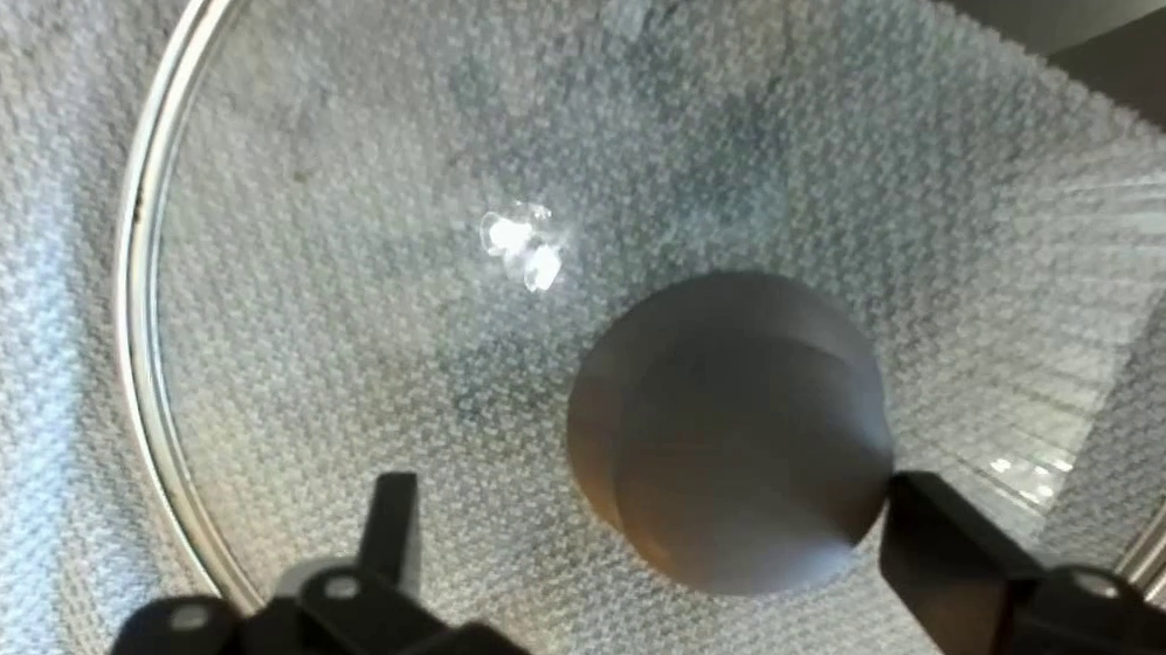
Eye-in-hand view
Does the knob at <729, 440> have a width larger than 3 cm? Yep
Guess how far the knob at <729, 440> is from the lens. Depth: 15 cm.
